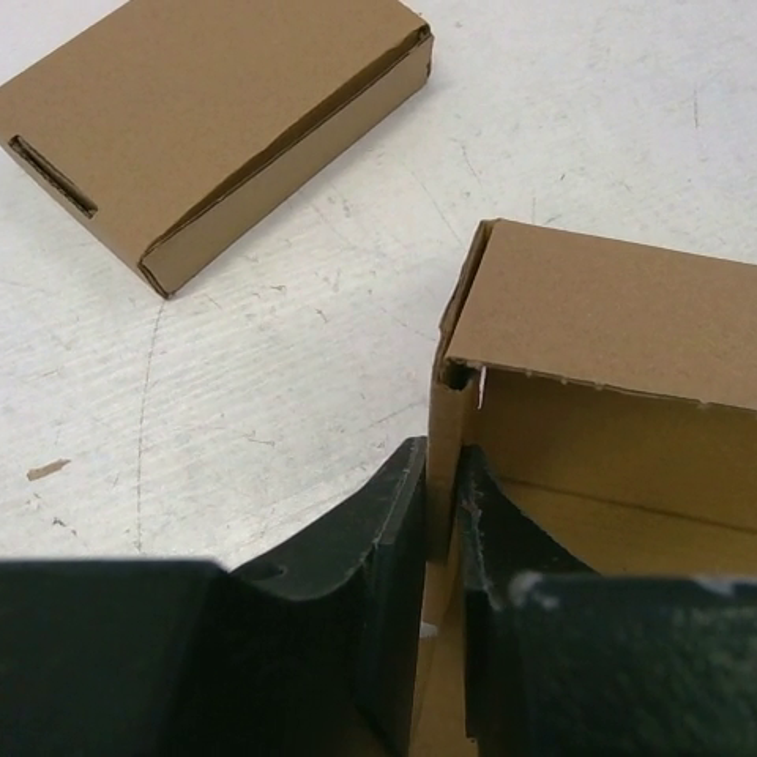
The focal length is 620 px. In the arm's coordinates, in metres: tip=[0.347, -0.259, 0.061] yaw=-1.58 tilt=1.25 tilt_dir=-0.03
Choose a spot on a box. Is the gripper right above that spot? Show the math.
Box: at (180, 117)
Going straight down, the gripper lands at: (442, 456)
Offset right in the image: about -0.088 m
Offset up in the image: about 0.113 m
Image right, in the arm's axes = (cos(yaw), sin(yaw)) = (cos(-1.58), sin(-1.58)) = (-0.009, -1.000)
Image up, in the arm's axes = (-sin(yaw), cos(yaw)) = (1.000, -0.009)
Move = offset right * image right + offset up * image up = -0.088 * (-0.009, -1.000) + 0.113 * (1.000, -0.009) = (0.114, 0.087) m
Goal = tip + move = (0.347, -0.259) + (0.114, 0.087) = (0.461, -0.172) m
Length of the move = sqrt(0.114^2 + 0.087^2) = 0.143 m
Lined up (within 0.02 m)? 0.143 >= 0.02, so no
